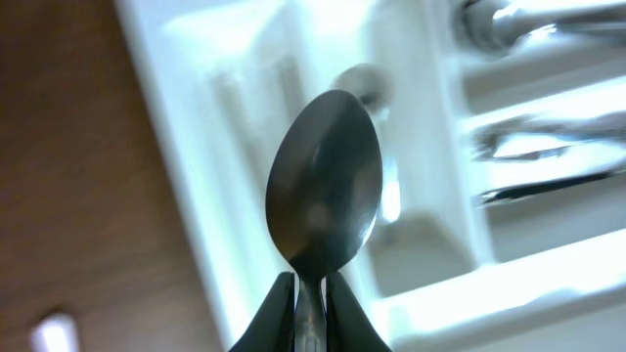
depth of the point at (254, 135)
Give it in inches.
9.2
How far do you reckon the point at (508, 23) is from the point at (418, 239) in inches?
6.7
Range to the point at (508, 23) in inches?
8.8
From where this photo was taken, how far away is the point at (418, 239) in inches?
9.9
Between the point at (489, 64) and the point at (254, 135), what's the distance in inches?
7.3
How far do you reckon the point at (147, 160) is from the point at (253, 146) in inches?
3.1
